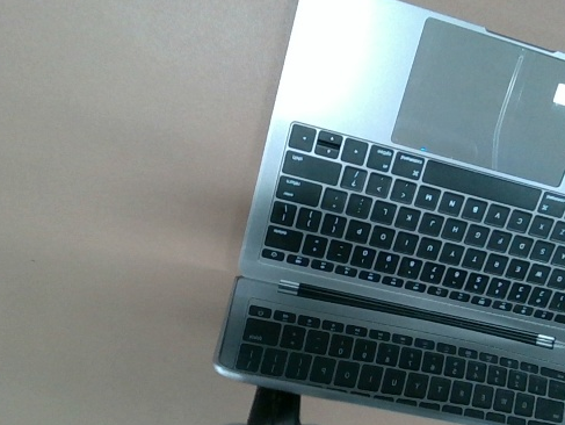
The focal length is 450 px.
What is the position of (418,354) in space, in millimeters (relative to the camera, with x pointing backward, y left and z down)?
(-281, -88, 92)

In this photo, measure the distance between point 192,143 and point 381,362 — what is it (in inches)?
7.60

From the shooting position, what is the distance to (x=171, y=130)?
317mm

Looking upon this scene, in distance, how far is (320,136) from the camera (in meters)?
0.313

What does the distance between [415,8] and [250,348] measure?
0.239 m

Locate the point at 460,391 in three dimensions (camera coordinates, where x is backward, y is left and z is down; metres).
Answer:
(-0.256, -0.106, 0.107)

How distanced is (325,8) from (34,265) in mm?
274

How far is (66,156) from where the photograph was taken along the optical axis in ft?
1.051

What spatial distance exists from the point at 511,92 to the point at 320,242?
0.170 m

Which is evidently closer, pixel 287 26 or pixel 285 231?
pixel 287 26

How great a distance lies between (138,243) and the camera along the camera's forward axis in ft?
1.100

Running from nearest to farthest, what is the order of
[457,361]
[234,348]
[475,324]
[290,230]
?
1. [234,348]
2. [457,361]
3. [290,230]
4. [475,324]

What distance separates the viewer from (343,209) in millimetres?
326

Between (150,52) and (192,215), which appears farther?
(192,215)

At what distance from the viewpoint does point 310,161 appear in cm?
31.8

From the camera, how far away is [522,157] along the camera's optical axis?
1.049 feet

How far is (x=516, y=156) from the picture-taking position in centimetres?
31.9

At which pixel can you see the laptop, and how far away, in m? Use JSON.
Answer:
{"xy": [442, 221], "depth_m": 0.329}
